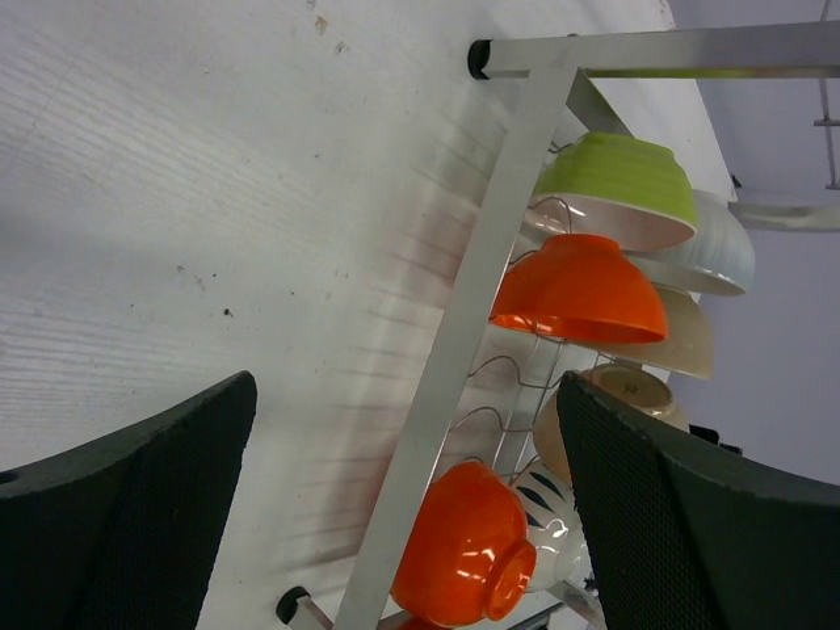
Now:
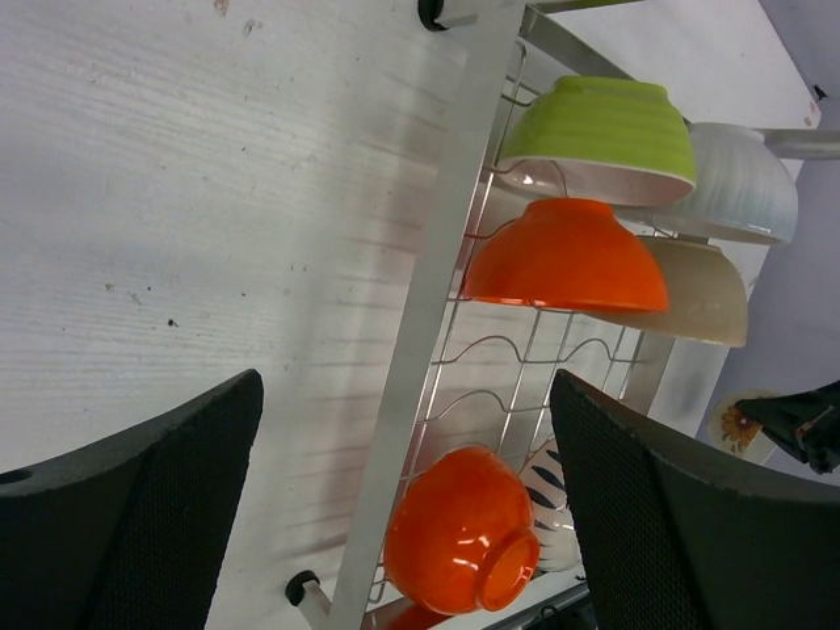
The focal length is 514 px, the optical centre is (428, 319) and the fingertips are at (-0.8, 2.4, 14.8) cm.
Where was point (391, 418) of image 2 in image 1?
[423, 424]
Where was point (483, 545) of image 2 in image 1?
[488, 557]
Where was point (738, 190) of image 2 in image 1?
[714, 244]
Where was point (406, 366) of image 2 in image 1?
[443, 373]
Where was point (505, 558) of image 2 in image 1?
[509, 569]
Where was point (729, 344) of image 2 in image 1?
[699, 376]
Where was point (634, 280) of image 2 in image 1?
[643, 306]
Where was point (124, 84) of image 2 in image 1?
[230, 79]
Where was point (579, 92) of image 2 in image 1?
[604, 145]
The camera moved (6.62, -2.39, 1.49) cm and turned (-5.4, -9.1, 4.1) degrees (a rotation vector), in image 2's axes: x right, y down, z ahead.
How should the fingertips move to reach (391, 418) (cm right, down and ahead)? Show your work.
Same point in image 1: (423, 424)
Lens distortion: small
Without the rotation = (423, 424) rotated by (5.4, 9.1, -4.1) degrees = (510, 372)
Parallax in x = 510 − 391 = 119 px
Pixels from centre = 510 − 428 = 82 px
Depth = (focal length × move right − pixels from centre × move ahead) / parallax = (514 × 6.62 − 82 × 1.49) / 119 = (3402.68 − 122.18) / 119 = 3280.5 / 119 = 27.6 cm
Right of the camera = (x − centre x) × depth / focal length = (391 − 428) × 27.6 / 514 = -2.0 cm
Down from the camera = (y − centre y) × depth / focal length = (418 − 319) × 27.6 / 514 = 5.3 cm
Offset = (right, down, depth) − fingertips = (-2.0, 5.3, 27.6) − (-0.8, 2.4, 14.8) = (-1.2, 2.9, 12.8) cm
Would closing now pinch that exact spot? no
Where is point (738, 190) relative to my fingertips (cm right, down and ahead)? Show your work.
Same point in image 1: (714, 244)
Lens distortion: small
Without the rotation = (714, 244) rotated by (5.4, 9.1, -4.1) degrees = (831, 156)
Parallax in x = 831 − 738 = 93 px
Pixels from centre = 831 − 428 = 403 px
Depth = (focal length × move right − pixels from centre × move ahead) / parallax = (514 × 6.62 − 403 × 1.49) / 93 = (3402.68 − 600.47) / 93 = 2802.21 / 93 = 30.1 cm
Right of the camera ≈ 18.4 cm
Down from the camera ≈ -7.6 cm
Offset = (right, down, depth) − fingertips = (18.4, -7.6, 30.1) − (-0.8, 2.4, 14.8) = (19.2, -10.0, 15.3) cm
Would closing now pinch that exact spot? no
